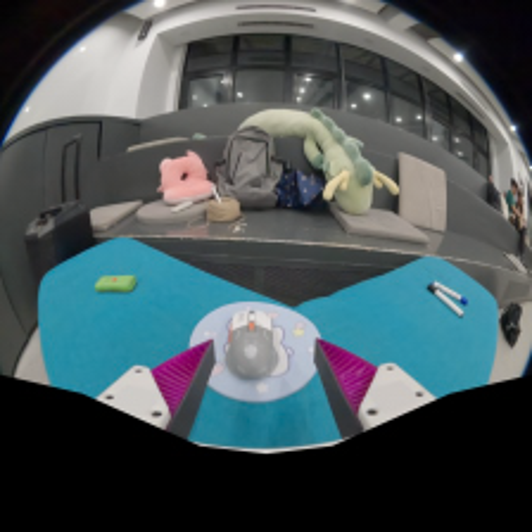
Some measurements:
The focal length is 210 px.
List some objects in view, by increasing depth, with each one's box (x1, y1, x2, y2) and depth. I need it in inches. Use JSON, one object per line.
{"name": "gray ball", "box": [226, 325, 278, 380], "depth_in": 8.9}
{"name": "green eraser", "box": [95, 276, 138, 292], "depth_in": 14.4}
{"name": "green dragon plush", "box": [240, 109, 399, 214], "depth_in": 31.7}
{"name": "beige seat cushion", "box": [90, 200, 142, 233], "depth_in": 33.4}
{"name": "beige seat cushion", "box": [135, 200, 207, 223], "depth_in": 33.5}
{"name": "beige seat cushion", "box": [330, 204, 430, 245], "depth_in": 34.3}
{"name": "gray backpack", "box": [216, 126, 283, 209], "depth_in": 37.5}
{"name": "beige seat cushion", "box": [399, 152, 446, 233], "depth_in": 38.5}
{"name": "dark blue bag", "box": [276, 166, 325, 209], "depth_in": 39.6}
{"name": "pink plush pillow", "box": [157, 152, 214, 204], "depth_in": 41.9}

